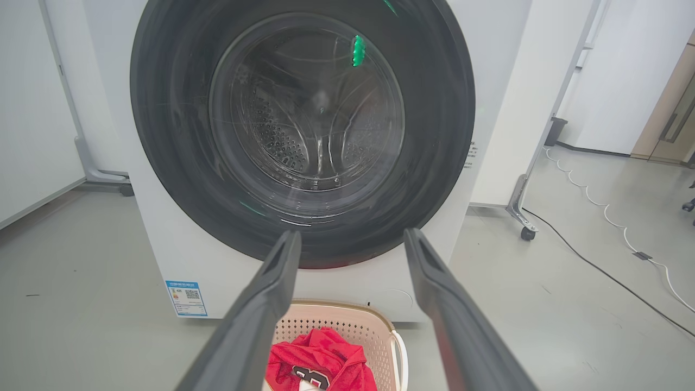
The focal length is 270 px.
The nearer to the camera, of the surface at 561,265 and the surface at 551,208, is the surface at 561,265.
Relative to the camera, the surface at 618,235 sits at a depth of 1128 millimetres.
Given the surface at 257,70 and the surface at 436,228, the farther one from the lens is the surface at 436,228.
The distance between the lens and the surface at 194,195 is 416 millimetres.
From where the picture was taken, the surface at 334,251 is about 448 millimetres away.
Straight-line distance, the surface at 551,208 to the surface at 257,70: 1470 millimetres.
